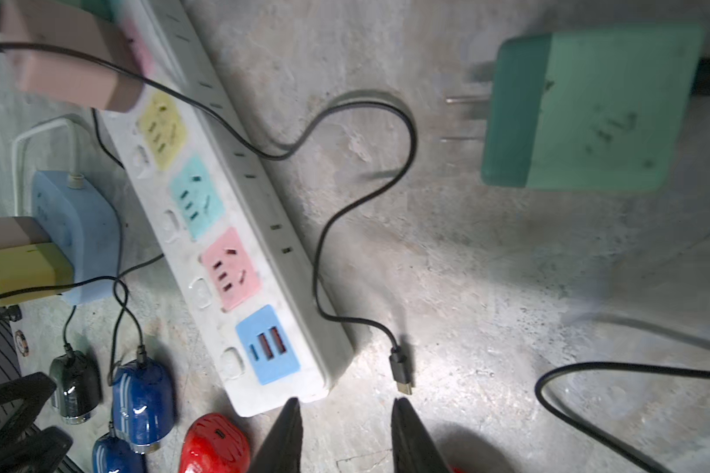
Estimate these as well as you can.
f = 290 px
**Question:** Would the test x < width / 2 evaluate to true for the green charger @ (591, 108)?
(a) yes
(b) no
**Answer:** b

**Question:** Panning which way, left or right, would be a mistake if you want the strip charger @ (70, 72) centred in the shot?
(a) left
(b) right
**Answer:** b

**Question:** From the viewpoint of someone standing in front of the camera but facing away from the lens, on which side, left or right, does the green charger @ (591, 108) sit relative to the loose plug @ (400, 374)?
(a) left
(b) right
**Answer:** b

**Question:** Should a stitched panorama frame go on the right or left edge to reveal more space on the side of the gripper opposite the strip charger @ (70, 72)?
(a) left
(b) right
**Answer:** b

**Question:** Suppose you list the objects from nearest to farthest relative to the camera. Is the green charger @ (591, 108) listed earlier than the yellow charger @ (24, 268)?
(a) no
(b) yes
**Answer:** b

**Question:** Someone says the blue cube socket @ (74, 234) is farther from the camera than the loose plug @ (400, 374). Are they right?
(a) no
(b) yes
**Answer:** b

